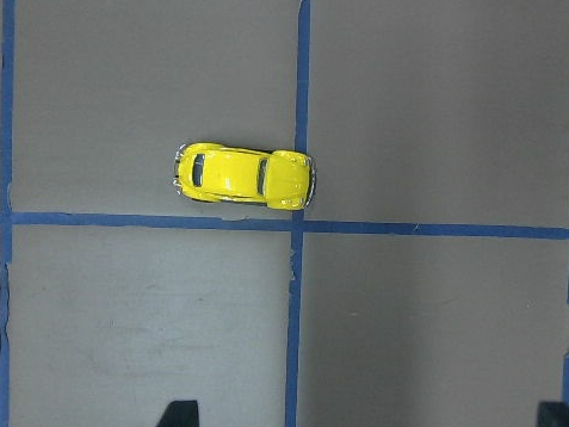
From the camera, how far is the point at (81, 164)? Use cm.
Approx. 46.8 cm.
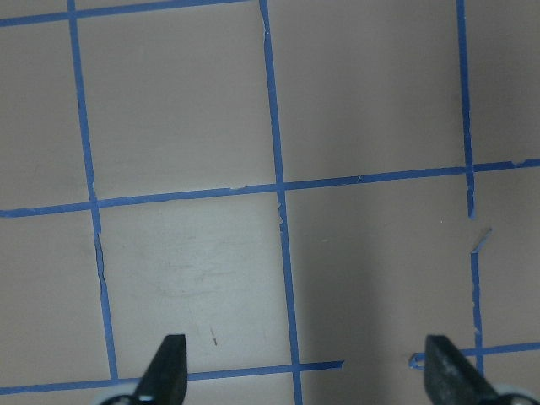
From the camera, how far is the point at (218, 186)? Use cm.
Approx. 49.9 cm.
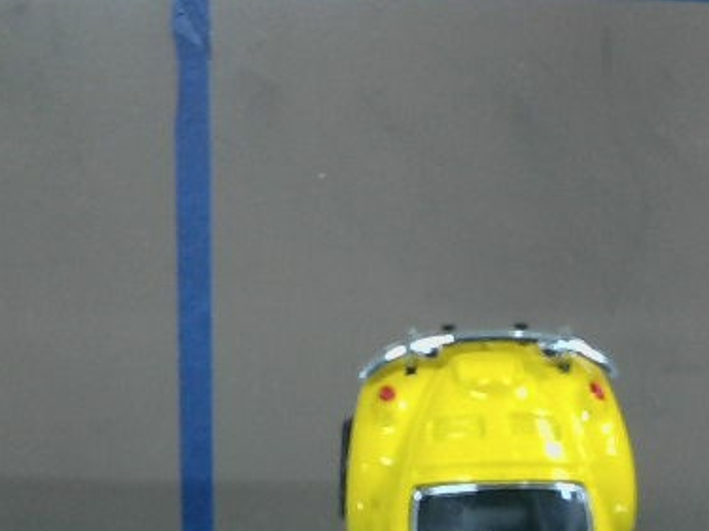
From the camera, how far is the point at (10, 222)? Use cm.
Approx. 26.6 cm.
